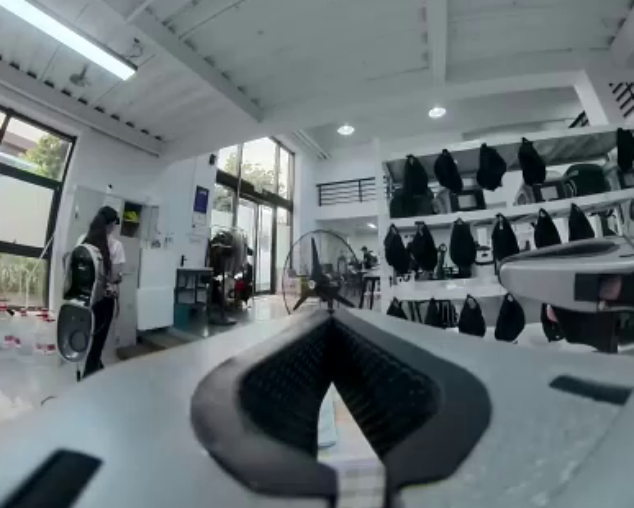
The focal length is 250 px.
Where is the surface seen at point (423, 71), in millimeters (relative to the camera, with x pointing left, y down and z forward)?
(-1023, -1672, 1792)

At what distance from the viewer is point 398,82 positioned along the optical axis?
1903 millimetres

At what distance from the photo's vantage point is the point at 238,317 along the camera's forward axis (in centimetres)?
415.9

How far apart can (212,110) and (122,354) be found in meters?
3.04

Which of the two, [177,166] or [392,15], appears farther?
[177,166]

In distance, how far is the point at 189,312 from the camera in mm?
3731

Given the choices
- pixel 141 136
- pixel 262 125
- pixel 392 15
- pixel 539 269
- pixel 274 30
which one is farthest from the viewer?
pixel 141 136

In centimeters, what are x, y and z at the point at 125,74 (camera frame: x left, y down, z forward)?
(155.0, -129.5, 132.4)

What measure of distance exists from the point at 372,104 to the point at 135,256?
130.36 inches

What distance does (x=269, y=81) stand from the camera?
2.05m

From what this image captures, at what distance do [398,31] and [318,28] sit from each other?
664mm

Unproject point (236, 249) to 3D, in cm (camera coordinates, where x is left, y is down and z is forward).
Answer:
(151.0, -4.4, 463.9)

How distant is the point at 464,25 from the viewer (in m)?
1.23

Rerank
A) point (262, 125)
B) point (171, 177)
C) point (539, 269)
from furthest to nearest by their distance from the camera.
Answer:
point (171, 177) → point (262, 125) → point (539, 269)

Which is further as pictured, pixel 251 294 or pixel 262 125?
pixel 251 294

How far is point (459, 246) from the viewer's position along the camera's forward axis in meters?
1.26

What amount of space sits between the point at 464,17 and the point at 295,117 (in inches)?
74.24

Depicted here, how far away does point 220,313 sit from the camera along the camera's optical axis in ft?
13.37

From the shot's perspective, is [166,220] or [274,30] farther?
[166,220]

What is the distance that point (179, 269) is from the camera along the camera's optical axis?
11.732 ft

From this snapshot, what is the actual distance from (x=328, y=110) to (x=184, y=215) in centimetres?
302.0

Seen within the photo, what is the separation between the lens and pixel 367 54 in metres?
1.68

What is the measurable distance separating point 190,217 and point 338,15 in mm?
3795
